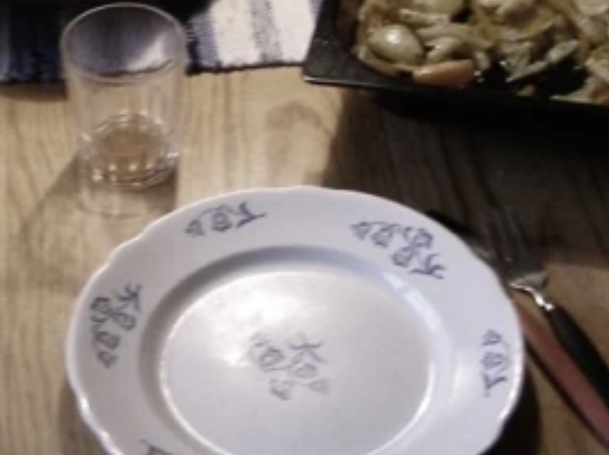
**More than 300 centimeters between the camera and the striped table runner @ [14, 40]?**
No

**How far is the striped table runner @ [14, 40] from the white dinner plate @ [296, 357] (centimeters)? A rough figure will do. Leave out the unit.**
32

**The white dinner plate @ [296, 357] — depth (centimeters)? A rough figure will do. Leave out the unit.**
132

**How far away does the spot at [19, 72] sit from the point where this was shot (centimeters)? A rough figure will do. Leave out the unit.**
150

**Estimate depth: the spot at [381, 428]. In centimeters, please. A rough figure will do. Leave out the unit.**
129

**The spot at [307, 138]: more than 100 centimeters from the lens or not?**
Yes

